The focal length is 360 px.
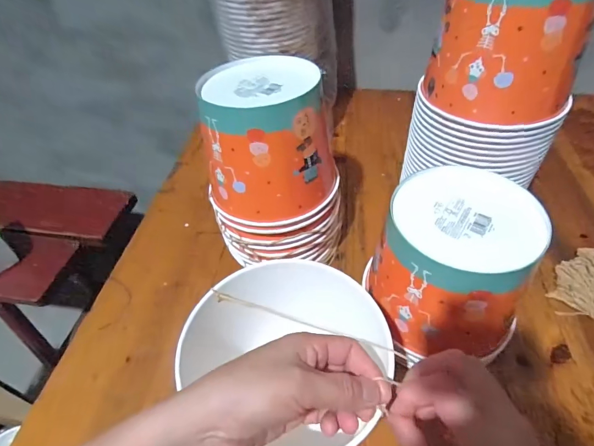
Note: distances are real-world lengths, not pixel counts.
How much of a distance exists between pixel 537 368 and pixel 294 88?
390mm

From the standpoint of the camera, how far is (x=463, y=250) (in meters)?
0.301

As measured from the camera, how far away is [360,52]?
76.1 centimetres

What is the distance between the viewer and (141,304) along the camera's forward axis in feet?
1.532

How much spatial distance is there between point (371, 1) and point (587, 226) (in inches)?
21.42

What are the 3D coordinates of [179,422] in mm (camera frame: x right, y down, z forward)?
(-65, 111, 200)

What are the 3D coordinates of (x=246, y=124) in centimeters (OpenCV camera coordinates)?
(-4.9, -9.5, 34.9)

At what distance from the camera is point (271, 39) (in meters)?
0.566

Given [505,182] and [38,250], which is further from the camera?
[38,250]

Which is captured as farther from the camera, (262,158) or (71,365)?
(71,365)

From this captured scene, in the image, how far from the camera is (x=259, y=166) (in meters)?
0.368

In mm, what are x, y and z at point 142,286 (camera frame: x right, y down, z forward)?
(-208, 85, 485)

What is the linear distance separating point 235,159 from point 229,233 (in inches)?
4.88

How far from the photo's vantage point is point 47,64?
0.941 m

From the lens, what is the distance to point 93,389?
393 mm

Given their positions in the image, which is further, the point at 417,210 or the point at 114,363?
the point at 114,363

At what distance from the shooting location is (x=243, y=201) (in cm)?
40.4

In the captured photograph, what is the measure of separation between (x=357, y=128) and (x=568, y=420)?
21.48 inches

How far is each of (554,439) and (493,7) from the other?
403mm

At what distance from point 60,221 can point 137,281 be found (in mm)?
784

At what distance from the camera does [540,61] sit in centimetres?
32.7

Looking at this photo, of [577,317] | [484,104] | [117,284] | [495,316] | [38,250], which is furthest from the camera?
[38,250]

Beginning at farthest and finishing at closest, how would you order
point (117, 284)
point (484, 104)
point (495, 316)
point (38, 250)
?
point (38, 250), point (117, 284), point (484, 104), point (495, 316)
